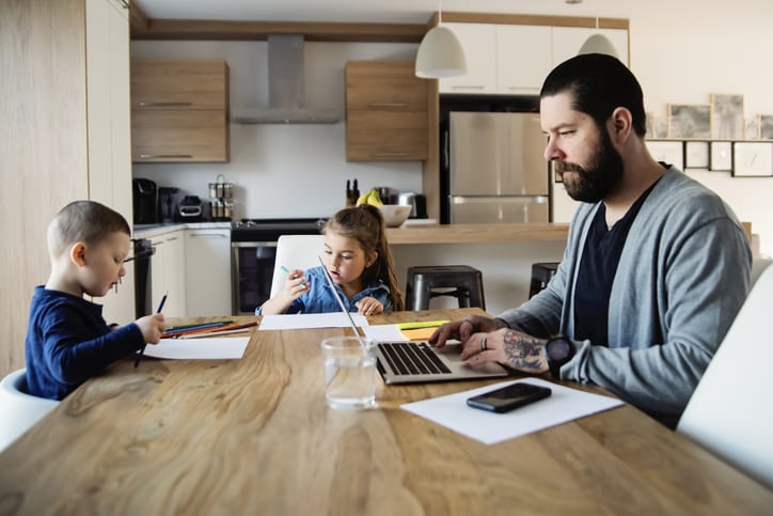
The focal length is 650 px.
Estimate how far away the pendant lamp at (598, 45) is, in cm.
392.8
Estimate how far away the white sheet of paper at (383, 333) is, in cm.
149.9
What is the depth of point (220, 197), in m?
5.543
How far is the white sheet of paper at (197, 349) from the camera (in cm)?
132.6
